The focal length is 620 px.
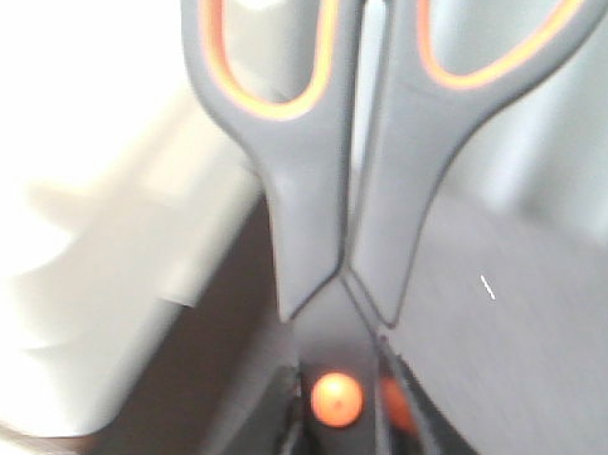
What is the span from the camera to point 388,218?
0.340 ft

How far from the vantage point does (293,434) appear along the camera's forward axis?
3.42 inches

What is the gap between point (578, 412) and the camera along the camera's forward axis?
1.698 feet

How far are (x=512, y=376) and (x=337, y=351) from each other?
47.5 centimetres

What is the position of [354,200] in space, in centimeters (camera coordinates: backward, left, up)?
(-11.2, -0.9, 0.5)

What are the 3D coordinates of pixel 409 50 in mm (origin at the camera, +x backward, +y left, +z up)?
(-96, -16, 27)

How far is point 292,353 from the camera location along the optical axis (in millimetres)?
520

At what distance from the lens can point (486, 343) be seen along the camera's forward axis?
0.555m

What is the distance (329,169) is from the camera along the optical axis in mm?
103

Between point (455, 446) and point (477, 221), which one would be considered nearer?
point (455, 446)

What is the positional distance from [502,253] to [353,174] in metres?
0.553

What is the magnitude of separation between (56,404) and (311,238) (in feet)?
0.599

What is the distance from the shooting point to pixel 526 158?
0.618 metres

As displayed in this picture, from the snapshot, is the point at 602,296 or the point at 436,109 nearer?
the point at 436,109

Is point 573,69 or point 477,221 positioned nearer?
point 573,69

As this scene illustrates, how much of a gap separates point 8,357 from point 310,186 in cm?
17.4

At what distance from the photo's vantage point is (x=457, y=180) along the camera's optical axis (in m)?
0.671

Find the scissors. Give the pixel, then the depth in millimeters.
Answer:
(309, 205), 104 millimeters
